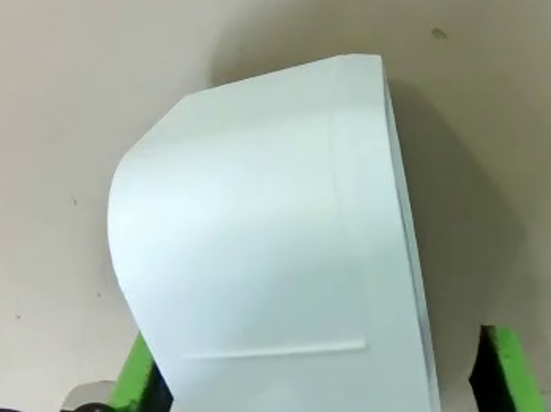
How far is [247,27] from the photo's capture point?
0.410ft

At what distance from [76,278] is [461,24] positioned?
13.3cm

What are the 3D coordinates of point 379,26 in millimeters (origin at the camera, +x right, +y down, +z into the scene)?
(22, -38, 117)

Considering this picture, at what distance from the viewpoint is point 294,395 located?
0.098 metres

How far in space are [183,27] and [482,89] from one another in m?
0.069

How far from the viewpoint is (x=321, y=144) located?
84 mm

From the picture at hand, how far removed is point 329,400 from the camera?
0.097m

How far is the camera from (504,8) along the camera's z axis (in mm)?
110

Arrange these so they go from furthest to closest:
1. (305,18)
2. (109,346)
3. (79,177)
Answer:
(109,346) > (79,177) > (305,18)

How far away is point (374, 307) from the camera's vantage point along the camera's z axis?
87 mm

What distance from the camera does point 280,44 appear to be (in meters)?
0.125

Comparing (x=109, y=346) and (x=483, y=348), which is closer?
(x=483, y=348)

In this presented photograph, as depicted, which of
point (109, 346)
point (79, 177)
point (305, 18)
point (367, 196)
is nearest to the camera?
point (367, 196)

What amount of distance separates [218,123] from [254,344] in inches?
1.47

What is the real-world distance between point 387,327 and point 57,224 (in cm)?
11.4

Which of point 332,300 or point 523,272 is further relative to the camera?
point 523,272

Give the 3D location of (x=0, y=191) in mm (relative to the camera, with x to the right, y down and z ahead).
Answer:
(-85, -3, 166)

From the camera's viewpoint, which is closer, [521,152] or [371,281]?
[371,281]

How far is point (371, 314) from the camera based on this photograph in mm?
88

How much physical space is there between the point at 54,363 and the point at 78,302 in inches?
1.48

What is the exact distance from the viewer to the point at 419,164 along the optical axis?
0.129 m

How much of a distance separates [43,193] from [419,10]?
0.116m

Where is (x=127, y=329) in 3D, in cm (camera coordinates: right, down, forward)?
(-4.7, 3.9, 17.6)
